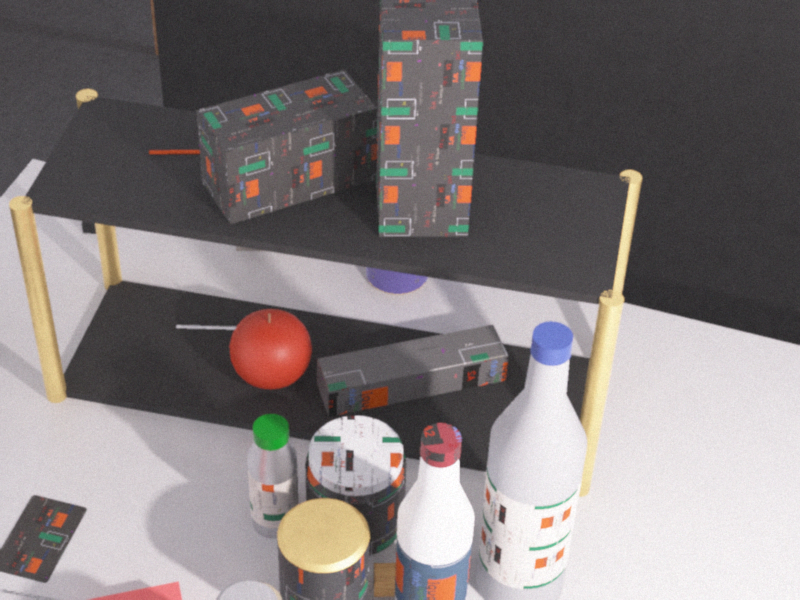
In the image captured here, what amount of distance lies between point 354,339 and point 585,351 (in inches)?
9.17

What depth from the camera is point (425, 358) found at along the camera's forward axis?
1.445 meters

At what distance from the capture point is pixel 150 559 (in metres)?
1.322

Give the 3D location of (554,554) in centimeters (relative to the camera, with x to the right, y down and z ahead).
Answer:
(12.7, 20.9, 123.9)

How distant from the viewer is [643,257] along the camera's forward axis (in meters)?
1.976

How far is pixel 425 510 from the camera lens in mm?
1159

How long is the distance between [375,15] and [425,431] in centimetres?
85.8

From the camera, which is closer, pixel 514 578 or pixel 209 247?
pixel 514 578

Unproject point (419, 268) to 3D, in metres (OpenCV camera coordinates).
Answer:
(0.016, -0.026, 1.248)

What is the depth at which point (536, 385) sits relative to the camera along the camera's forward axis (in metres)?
1.129

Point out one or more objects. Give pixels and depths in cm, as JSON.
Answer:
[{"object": "jar", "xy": [360, 473], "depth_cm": 127.1}, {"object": "box", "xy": [287, 145], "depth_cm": 125.3}]

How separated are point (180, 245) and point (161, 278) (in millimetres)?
54

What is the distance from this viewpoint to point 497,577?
1.265 meters

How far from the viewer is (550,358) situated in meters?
1.105

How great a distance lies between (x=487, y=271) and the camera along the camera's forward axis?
4.088 ft

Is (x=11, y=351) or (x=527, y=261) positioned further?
(x=11, y=351)

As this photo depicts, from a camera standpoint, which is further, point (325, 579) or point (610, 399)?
point (610, 399)

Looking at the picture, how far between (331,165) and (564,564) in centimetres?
39.1
